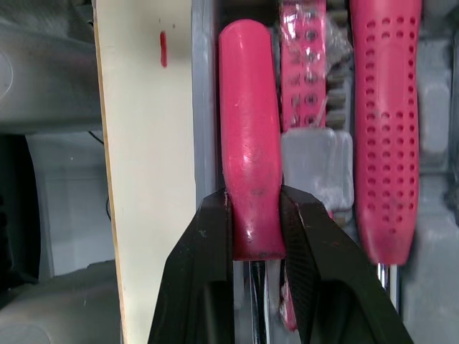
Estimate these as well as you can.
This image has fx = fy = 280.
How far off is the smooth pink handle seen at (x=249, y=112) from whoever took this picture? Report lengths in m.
0.090
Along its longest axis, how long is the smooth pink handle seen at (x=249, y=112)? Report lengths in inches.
3.2
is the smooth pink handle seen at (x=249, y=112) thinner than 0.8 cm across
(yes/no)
No
